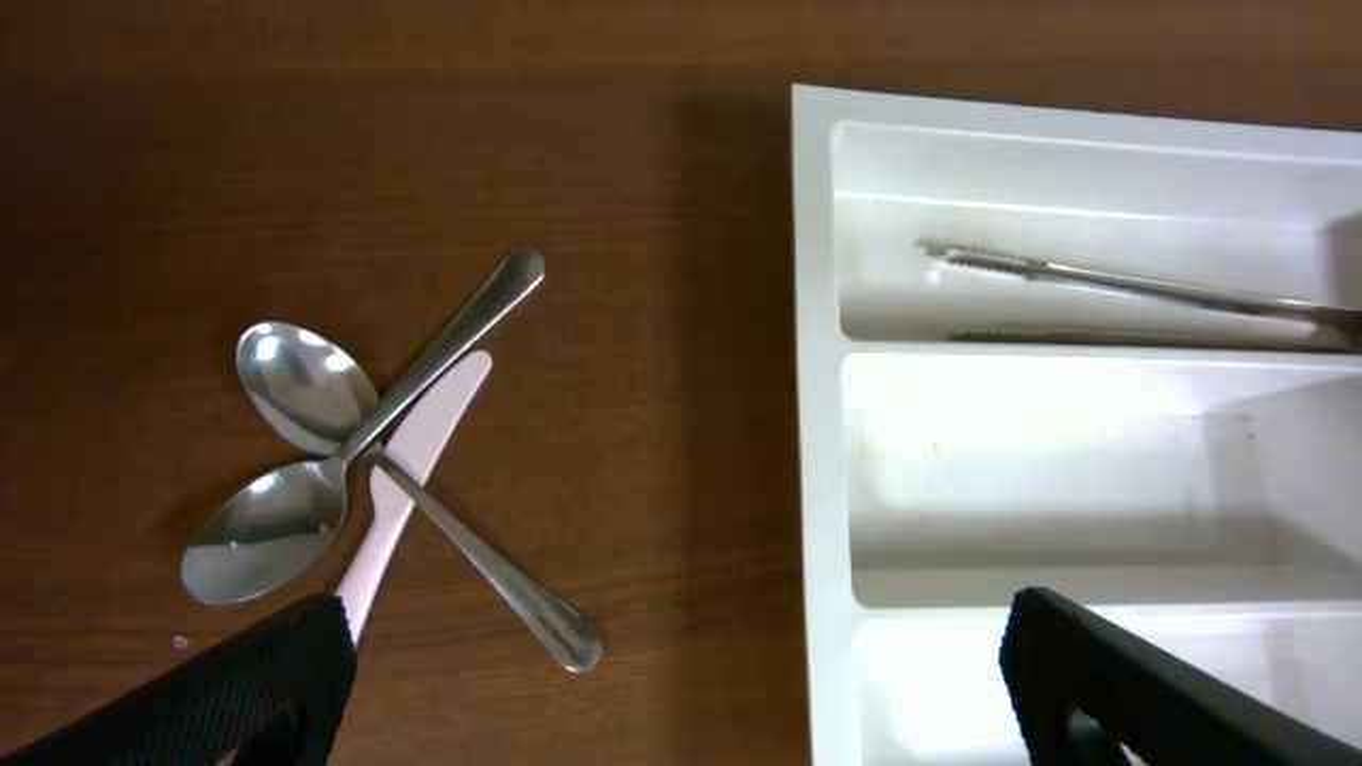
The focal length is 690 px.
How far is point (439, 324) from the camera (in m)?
0.306
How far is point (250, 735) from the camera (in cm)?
7.5
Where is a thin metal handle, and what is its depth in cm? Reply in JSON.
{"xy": [518, 275], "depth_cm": 31.4}
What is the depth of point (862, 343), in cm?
27.2
